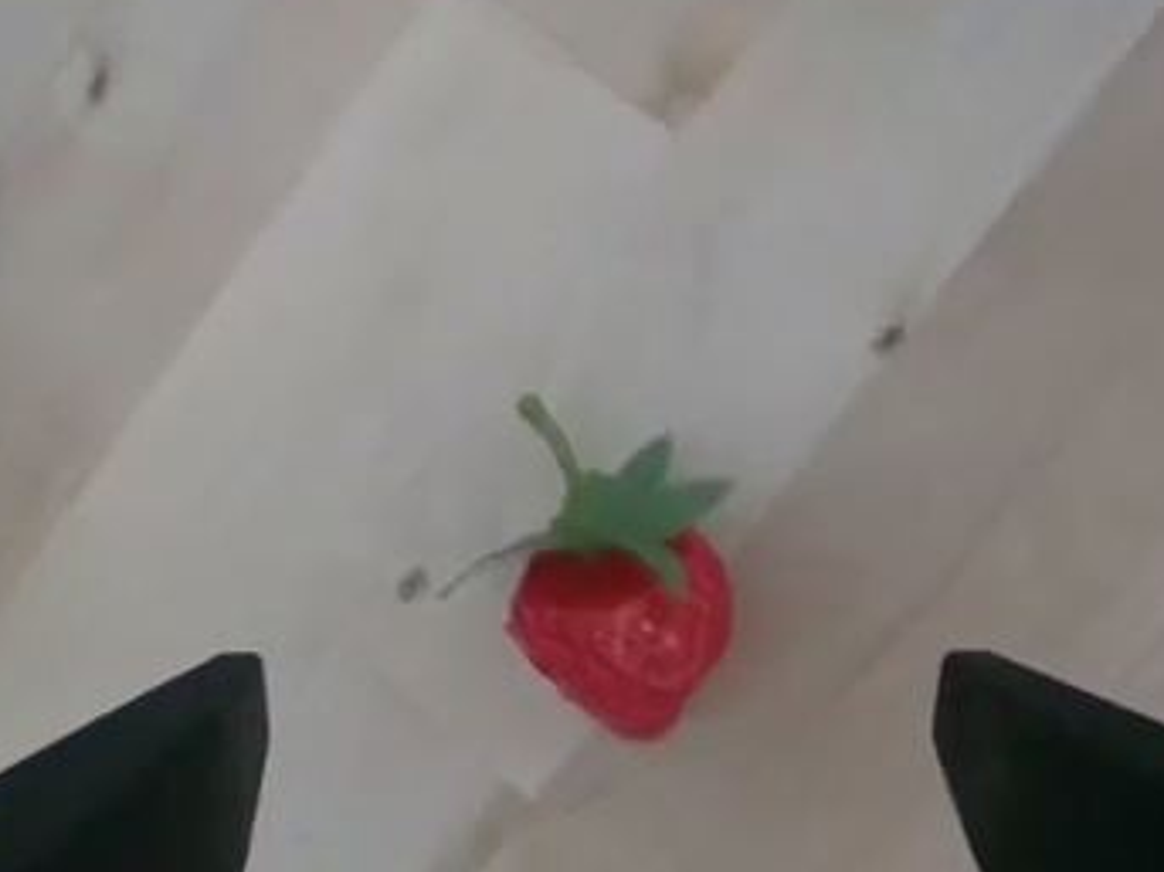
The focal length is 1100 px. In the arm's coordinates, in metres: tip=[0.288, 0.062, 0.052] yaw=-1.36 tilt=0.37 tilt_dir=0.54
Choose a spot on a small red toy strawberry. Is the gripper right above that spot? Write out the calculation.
Small red toy strawberry: pixel (626, 605)
Where the gripper would land: (624, 660)
Offset right in the picture ≈ 0.001 m
Offset up in the picture ≈ 0.008 m
Picture right, in the arm's axes = (cos(yaw), sin(yaw)) = (cos(-1.36), sin(-1.36)) = (0.209, -0.978)
Picture up, in the arm's axes = (-sin(yaw), cos(yaw)) = (0.978, 0.209)
Move = offset right × picture right + offset up × picture up = 0.001 × (0.209, -0.978) + 0.008 × (0.978, 0.209) = (0.008, 0.001) m
Target = tip + move = (0.288, 0.062) + (0.008, 0.001) = (0.296, 0.063) m
Length of the move = √(0.008² + 0.001²) = 0.008 m
Lined up (within 0.02 m)? 0.008 < 0.02, so yes
